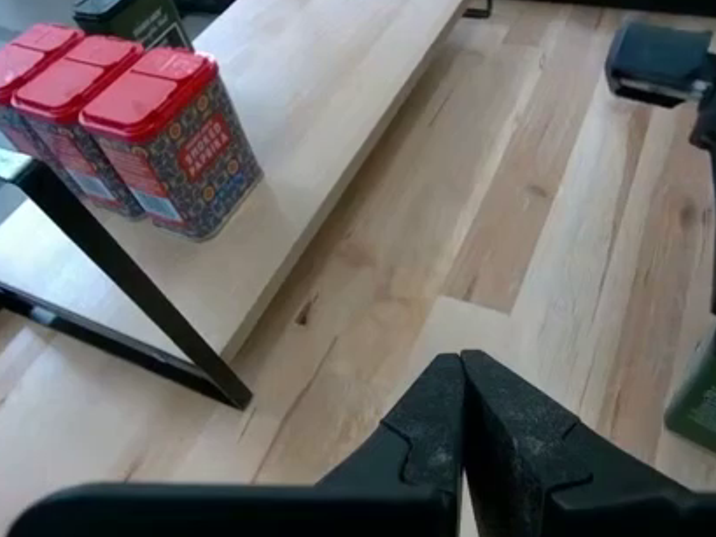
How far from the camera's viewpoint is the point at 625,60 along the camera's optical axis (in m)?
0.201

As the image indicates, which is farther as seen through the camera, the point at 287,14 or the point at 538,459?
the point at 287,14

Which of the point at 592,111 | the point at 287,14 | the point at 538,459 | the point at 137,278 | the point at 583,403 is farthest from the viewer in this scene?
the point at 287,14

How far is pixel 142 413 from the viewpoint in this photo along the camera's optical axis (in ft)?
1.067

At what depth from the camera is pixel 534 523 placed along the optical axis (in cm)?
6.1

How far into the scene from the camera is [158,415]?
12.69 inches

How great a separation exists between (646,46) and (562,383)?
0.545ft

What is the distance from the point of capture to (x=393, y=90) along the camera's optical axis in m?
0.389

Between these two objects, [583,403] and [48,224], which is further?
[48,224]

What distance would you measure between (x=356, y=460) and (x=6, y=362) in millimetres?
374

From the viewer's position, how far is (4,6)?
2552mm

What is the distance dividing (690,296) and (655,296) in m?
0.019

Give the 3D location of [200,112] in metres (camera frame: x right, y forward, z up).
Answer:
(-0.080, 0.299, 0.080)

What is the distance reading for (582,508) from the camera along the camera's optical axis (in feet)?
0.162

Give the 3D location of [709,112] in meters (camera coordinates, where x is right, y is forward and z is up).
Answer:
(0.125, 0.192, 0.056)

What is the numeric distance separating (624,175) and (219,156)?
0.837ft

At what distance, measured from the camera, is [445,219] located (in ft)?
1.210

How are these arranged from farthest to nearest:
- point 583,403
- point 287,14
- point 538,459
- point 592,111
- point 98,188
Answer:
1. point 287,14
2. point 592,111
3. point 98,188
4. point 583,403
5. point 538,459

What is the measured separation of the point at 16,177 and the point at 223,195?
0.161 meters

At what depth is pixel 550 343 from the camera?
30.1cm

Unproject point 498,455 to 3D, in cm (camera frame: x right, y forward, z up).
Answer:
(1.9, 7.4, -2.5)

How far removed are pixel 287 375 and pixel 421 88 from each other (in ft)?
0.860

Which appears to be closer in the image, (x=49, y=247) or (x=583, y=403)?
(x=583, y=403)
